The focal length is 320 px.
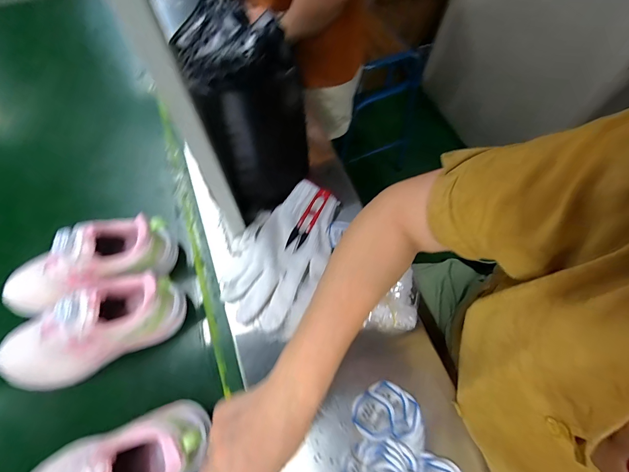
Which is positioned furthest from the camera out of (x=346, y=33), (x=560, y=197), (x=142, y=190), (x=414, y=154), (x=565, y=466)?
(x=414, y=154)

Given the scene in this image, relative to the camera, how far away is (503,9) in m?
1.128

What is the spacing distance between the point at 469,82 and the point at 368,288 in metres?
1.497

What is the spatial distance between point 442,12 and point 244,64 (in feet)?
4.446

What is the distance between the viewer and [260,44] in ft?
1.133

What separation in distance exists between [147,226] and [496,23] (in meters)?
1.435

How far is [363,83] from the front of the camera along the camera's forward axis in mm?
1459

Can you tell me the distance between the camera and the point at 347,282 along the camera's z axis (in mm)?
319

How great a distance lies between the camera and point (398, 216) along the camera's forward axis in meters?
0.317

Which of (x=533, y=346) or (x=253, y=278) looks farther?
(x=253, y=278)

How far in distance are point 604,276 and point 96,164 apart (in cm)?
66.4

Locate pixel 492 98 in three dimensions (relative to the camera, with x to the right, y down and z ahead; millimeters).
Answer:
(841, -652, 1505)

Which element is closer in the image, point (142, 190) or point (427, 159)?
point (142, 190)

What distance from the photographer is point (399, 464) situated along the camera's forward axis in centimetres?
35.7

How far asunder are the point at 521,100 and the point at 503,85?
0.126 m

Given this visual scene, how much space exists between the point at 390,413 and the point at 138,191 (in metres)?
0.489

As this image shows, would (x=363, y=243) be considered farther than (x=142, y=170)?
No

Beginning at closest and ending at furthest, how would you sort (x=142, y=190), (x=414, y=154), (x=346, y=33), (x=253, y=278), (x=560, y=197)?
1. (x=560, y=197)
2. (x=253, y=278)
3. (x=142, y=190)
4. (x=346, y=33)
5. (x=414, y=154)

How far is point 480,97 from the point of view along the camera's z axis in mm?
1504

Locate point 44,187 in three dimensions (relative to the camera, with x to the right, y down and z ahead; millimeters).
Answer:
(-473, -85, 542)

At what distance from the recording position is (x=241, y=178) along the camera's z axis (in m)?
0.435

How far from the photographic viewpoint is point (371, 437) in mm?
367

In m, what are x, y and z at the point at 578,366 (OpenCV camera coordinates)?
(0.189, 0.093, 0.238)
